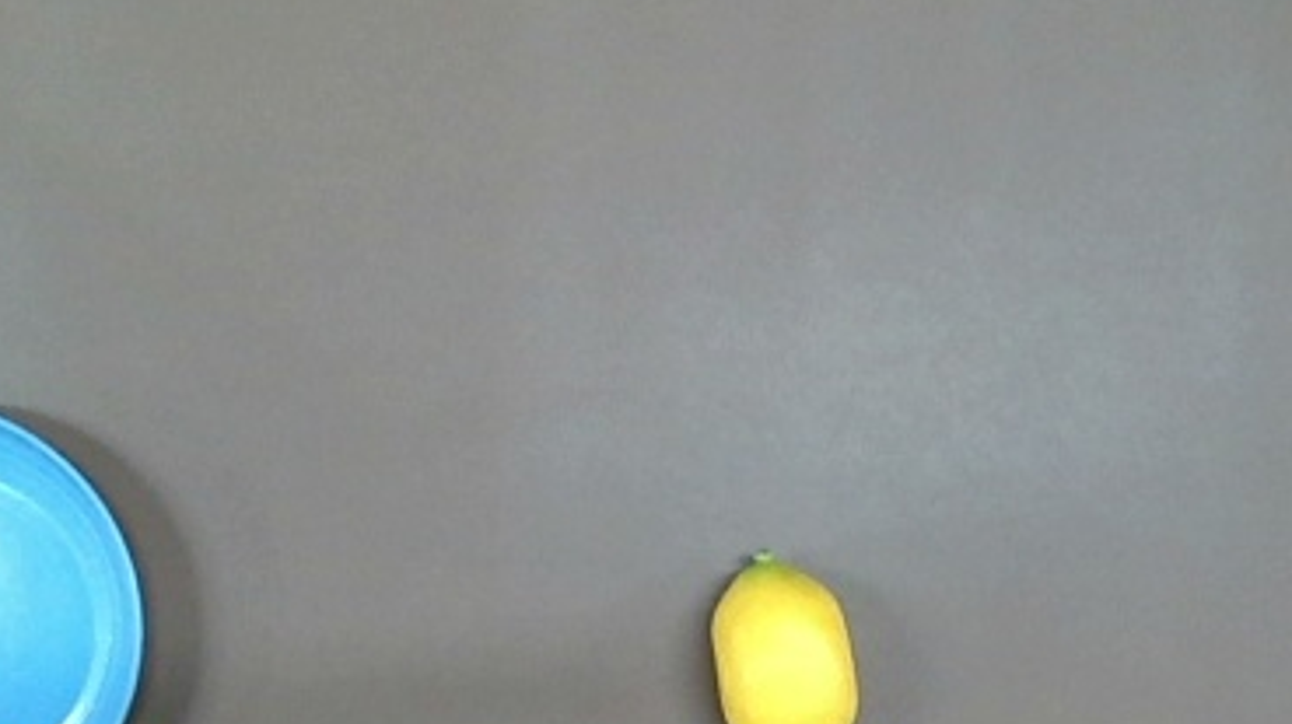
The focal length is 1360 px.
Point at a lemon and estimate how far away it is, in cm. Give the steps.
Position in the image: (782, 631)
Opposite edges: (715, 669), (851, 651)
Size in pixels = √((851 - 715)² + (669 - 651)²) = 137 px
True size ≈ 5.7 cm
Distance from the camera = focal length × true size / size in pixels = 1360 × 5.7 / 137 = 56.6 cm
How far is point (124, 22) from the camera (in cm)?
59.4
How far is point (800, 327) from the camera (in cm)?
60.9
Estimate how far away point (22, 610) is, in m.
0.591
